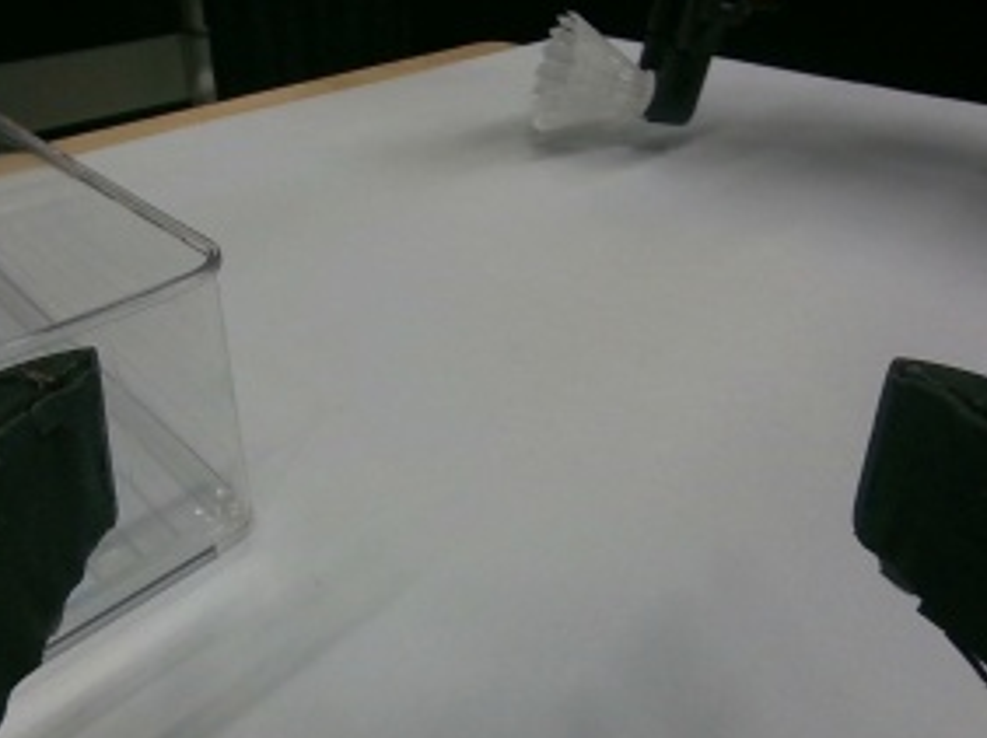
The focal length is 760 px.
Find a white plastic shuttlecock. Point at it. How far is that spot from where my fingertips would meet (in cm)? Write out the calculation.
Where the fingertips would meet: at (482, 397), depth ≈ 11.2 cm
White plastic shuttlecock: at (596, 89), depth ≈ 40.5 cm
Forward = object depth - fingertip depth = 40.5 - 11.2 = 29.3 cm
Right of the fingertips ≈ 9.0 cm
Down from the fingertips ≈ -14.8 cm
Total distance = √(forward² + right² + down²) = √(29.3² + 9.0² + (-14.8)²) = 34.0 cm
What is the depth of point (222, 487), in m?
0.180
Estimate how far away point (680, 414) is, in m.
0.237
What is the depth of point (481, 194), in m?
0.381
